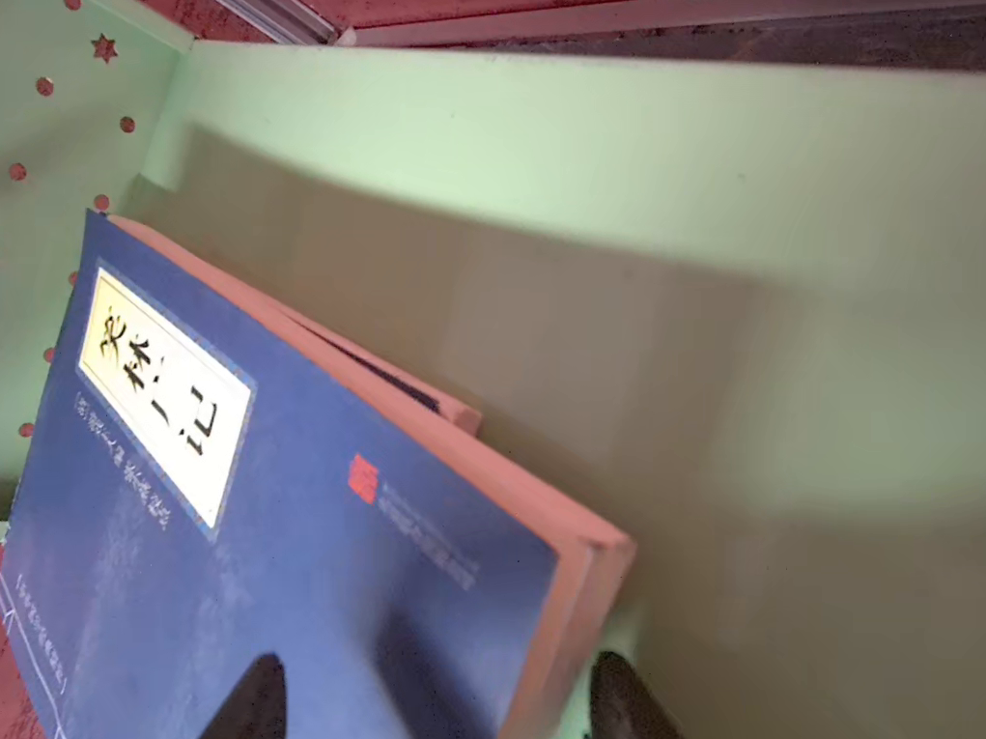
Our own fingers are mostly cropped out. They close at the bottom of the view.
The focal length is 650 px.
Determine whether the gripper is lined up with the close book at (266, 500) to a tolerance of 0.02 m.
No.
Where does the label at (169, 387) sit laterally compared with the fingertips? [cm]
6.4 cm to the left.
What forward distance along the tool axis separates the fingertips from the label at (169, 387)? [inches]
2.9 in.
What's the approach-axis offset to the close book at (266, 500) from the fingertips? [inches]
1.5 in.
